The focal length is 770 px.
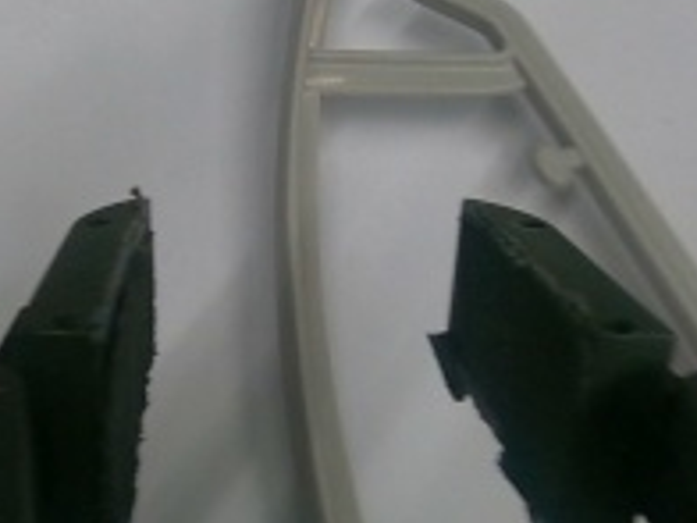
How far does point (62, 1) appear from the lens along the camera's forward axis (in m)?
0.188

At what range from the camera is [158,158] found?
17.4 cm

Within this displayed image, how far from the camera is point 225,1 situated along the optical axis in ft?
0.648

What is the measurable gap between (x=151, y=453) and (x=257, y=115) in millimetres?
83

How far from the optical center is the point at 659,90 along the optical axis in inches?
8.28

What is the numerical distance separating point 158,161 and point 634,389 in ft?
0.411

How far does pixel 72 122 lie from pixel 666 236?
0.464ft

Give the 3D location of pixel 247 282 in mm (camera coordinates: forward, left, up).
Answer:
(166, 22, -4)

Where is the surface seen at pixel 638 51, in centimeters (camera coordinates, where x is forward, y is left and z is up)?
(21.5, -7.6, 5.6)

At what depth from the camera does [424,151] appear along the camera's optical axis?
0.189 meters

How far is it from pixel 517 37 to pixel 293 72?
6.2 cm

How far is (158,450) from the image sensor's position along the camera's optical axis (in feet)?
0.486

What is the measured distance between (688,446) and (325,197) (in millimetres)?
117

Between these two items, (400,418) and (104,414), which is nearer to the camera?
(104,414)

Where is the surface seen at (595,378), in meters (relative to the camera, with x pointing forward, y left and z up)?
(0.076, -0.022, -0.011)

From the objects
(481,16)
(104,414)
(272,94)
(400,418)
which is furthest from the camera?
(481,16)

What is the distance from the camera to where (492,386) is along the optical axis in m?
0.095

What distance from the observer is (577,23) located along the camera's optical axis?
216mm

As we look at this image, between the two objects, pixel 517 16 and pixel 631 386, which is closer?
pixel 631 386

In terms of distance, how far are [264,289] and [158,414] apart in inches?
1.36

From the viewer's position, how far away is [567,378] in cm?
7.9

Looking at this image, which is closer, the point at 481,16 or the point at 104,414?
the point at 104,414

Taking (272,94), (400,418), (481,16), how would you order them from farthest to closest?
(481,16) → (272,94) → (400,418)
